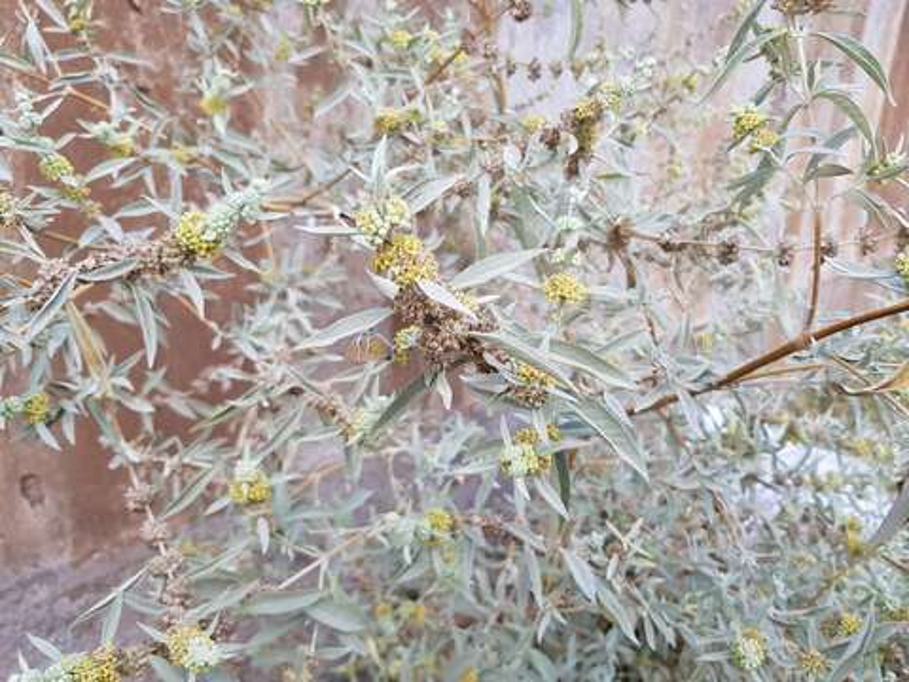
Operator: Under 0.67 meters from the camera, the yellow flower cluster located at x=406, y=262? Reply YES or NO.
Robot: YES
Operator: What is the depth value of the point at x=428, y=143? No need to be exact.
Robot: about 45 centimeters
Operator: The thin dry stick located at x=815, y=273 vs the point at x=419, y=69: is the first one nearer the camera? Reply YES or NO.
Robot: YES
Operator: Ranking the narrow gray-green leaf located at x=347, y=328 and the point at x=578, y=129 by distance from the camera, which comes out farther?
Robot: the point at x=578, y=129
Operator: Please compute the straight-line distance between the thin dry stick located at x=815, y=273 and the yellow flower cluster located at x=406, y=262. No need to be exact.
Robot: about 13 centimeters
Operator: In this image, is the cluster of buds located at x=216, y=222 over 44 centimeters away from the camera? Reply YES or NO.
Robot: NO
